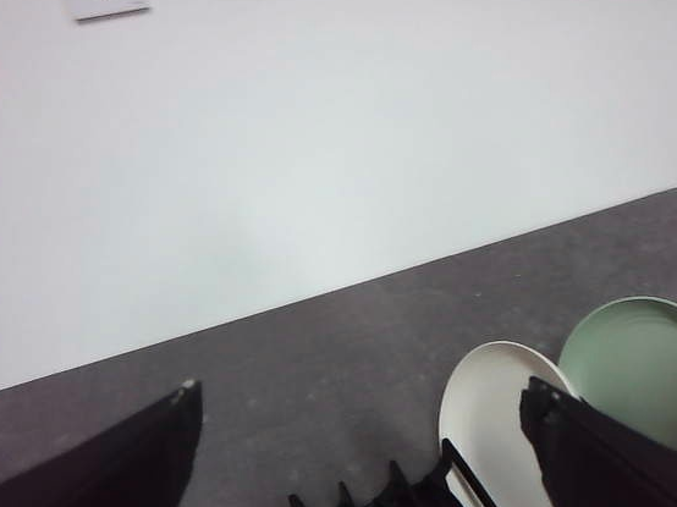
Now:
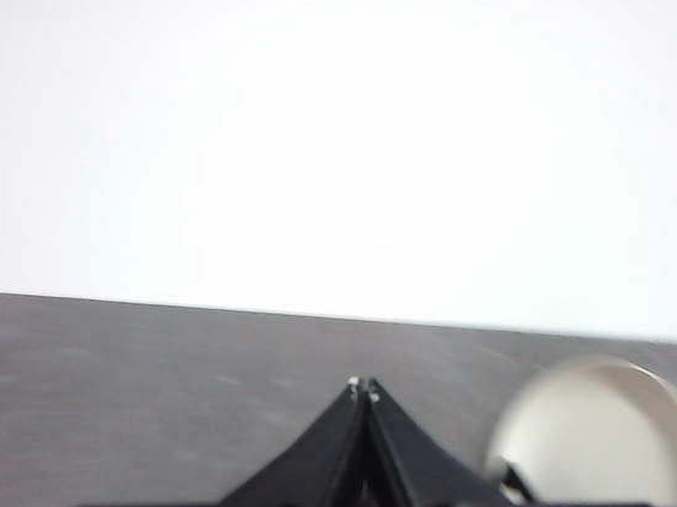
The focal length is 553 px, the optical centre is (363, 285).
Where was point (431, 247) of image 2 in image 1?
[349, 214]
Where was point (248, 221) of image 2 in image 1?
[171, 255]
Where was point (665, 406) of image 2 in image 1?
[551, 372]
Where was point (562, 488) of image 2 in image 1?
[493, 443]
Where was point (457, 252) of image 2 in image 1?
[374, 209]
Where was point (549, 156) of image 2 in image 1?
[430, 95]
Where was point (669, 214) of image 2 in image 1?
[560, 103]
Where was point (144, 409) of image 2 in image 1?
hidden
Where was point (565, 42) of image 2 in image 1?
out of view
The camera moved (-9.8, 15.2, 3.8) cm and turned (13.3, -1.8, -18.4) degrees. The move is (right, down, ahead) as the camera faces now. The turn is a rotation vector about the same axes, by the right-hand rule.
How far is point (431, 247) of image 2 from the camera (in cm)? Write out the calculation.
Match in image 1: (349, 214)
Lens distortion: small
Without the rotation = (349, 214) rotated by (-13.3, 1.8, 18.4) degrees = (369, 343)
Disparity in y = 343 − 247 = 96 px
Pixels from centre = 343 − 285 = 58 px
Depth = (focal length × move down − pixels from centre × move ahead) ÷ disparity = (553 × 15.2 − 58 × 3.8) ÷ 96 = (8405.6 − 220.4) ÷ 96 = 8185.2 ÷ 96 = 85.3 cm
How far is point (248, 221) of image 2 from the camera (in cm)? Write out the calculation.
Match in image 1: (171, 255)
Lens distortion: small
Without the rotation = (171, 255) rotated by (-13.3, 1.8, 18.4) degrees = (188, 325)
Disparity in y = 325 − 221 = 104 px
Pixels from centre = 325 − 285 = 40 px
Depth = (focal length × move down − pixels from centre × move ahead) ÷ disparity = (553 × 15.2 − 40 × 3.8) ÷ 104 = (8405.6 − 152) ÷ 104 = 8253.6 ÷ 104 = 79.4 cm
